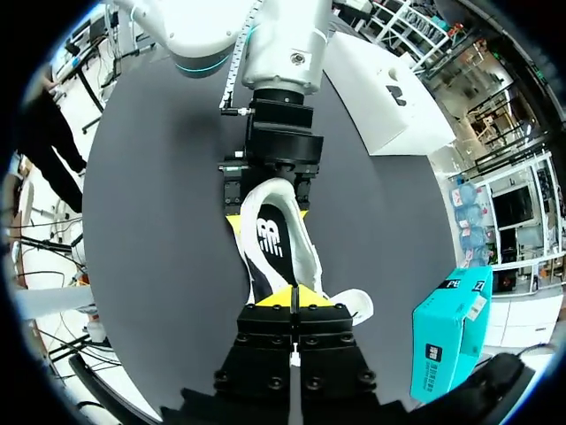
Query: Guess how far pixel column 438, row 175 is from the lens. In cm, please.
Result: 179.4 centimeters
Query: Can you tell me which is farther away, pixel column 236, row 201 or pixel column 370, row 134?
Result: Pixel column 370, row 134
Query: When you look at this picture and think about how far things are from the camera, which would you say is nearer, pixel column 375, row 256 or pixel column 271, row 97?
Result: Pixel column 271, row 97
